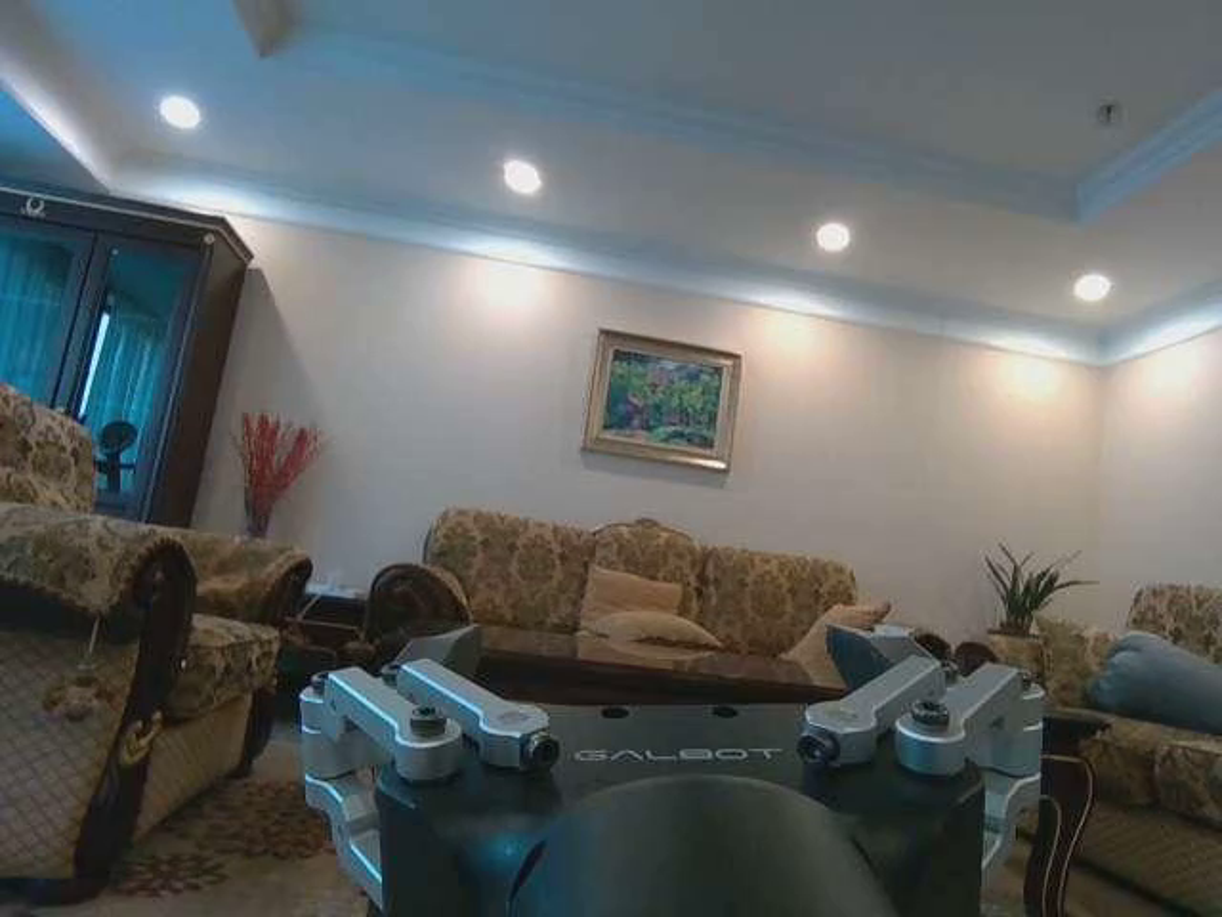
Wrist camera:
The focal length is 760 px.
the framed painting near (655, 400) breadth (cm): 80.1
